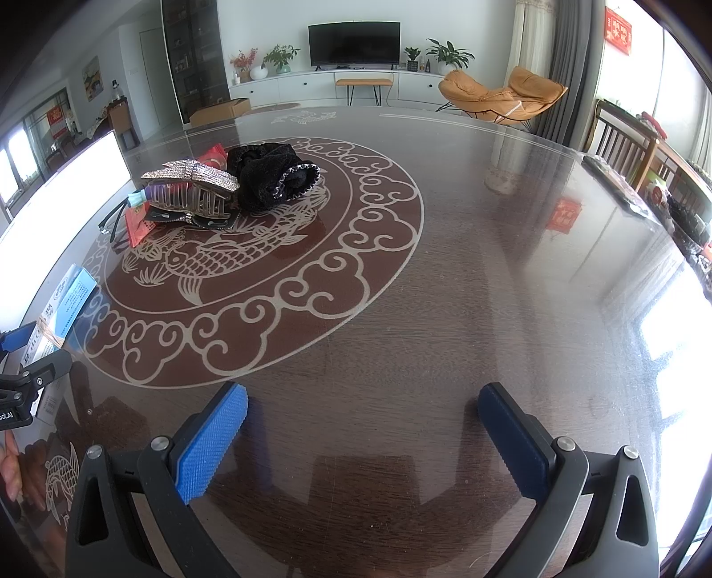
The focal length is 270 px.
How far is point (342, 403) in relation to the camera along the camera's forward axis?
0.370 ft

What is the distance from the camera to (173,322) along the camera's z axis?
13.8 centimetres

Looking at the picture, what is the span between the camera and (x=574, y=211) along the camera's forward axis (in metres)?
0.211

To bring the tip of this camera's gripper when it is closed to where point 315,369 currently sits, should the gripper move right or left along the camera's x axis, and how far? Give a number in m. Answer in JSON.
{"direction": "left", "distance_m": 0.022}

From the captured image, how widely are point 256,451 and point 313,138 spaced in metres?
0.340

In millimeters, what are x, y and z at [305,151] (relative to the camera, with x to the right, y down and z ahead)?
(-62, -175, 271)

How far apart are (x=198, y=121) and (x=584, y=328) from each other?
329.9 centimetres

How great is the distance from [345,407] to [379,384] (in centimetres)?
1.8

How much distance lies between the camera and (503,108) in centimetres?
115.9

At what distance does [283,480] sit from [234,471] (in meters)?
0.023

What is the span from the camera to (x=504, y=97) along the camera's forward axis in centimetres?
109.5

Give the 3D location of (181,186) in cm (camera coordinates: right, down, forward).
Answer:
(-13.9, -9.4, 16.4)

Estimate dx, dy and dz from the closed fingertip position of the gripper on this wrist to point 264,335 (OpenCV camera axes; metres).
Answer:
(-0.050, -0.022, 0.004)

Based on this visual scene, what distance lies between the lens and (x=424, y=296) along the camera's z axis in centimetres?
14.6

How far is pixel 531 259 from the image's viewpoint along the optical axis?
0.164 metres

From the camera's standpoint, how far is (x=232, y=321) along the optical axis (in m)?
0.138

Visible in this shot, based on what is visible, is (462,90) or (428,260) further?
(462,90)

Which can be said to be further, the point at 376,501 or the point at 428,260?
the point at 428,260

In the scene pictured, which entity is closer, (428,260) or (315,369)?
(315,369)

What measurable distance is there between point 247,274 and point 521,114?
195.8cm

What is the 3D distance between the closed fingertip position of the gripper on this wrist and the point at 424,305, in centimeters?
5.1

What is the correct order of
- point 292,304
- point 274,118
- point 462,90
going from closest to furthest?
point 292,304
point 274,118
point 462,90

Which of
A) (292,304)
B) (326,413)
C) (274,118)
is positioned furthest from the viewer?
(274,118)

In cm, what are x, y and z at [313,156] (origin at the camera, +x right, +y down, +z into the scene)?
(-5.0, -16.1, 26.0)

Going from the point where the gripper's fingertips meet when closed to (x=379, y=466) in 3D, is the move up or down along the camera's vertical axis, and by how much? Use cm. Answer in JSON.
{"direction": "down", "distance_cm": 2.7}

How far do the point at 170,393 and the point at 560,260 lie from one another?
0.268 metres

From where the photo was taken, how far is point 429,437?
102mm
